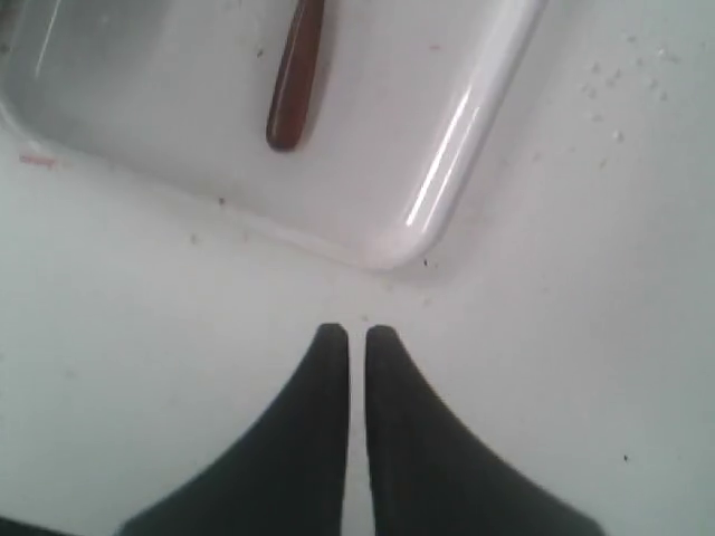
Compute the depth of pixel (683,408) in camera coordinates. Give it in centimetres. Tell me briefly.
In this image, the depth of pixel (683,408) is roughly 30.7 centimetres.
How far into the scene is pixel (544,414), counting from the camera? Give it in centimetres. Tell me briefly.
The camera sees pixel (544,414) at a depth of 29.5 centimetres.
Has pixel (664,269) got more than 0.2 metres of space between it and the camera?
yep
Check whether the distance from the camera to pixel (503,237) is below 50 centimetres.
yep
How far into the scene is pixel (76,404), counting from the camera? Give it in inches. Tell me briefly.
The camera sees pixel (76,404) at a depth of 10.2 inches.
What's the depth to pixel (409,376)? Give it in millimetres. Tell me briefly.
From the lens, pixel (409,376) is about 96 millimetres away.
